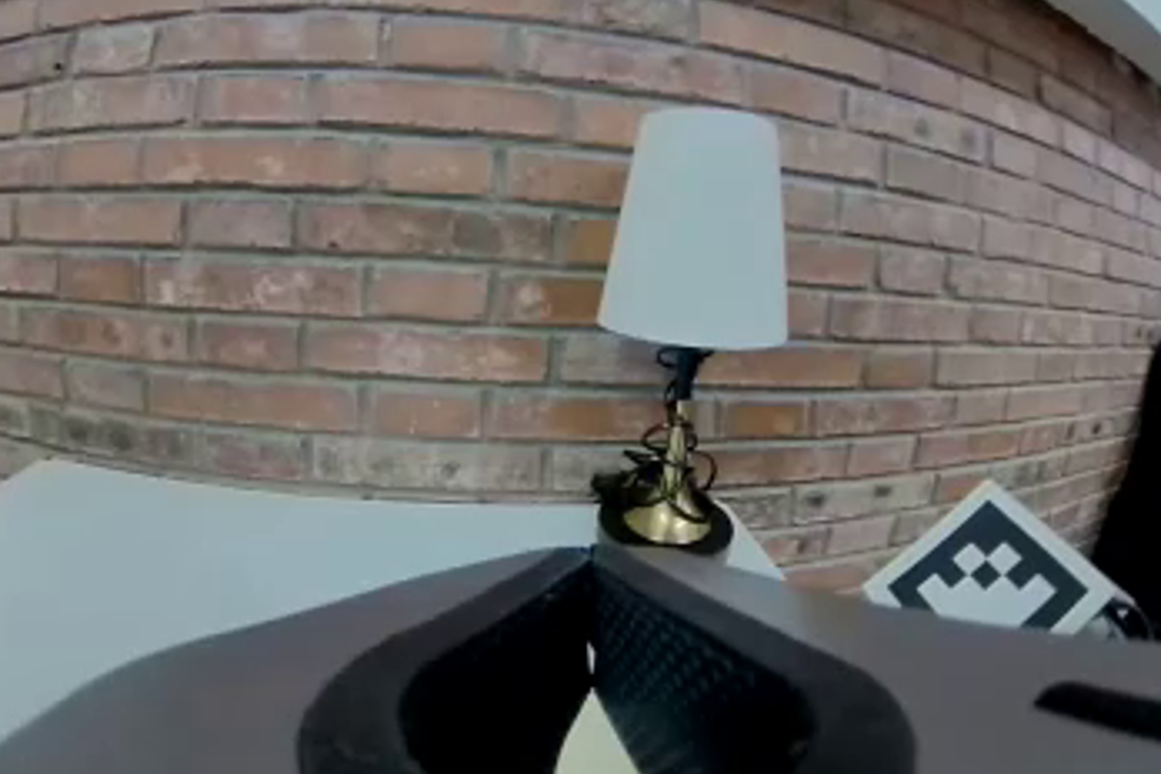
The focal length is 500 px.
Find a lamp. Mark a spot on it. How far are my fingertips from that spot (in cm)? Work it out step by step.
Where the fingertips would meet: at (628, 551), depth ~ 11.0 cm
Lamp: at (695, 288), depth ~ 35.1 cm
Forward = object depth - fingertip depth = 35.1 - 11.0 = 24.1 cm
Right of the fingertips ~ 6.4 cm
Down from the fingertips ~ -7.6 cm
Distance = sqrt(forward**2 + right**2 + down**2) = sqrt(24.1**2 + 6.4**2 + (-7.6)**2) = 26.1 cm
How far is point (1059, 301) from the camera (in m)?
0.61
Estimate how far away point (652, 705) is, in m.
0.08
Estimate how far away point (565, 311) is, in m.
0.48
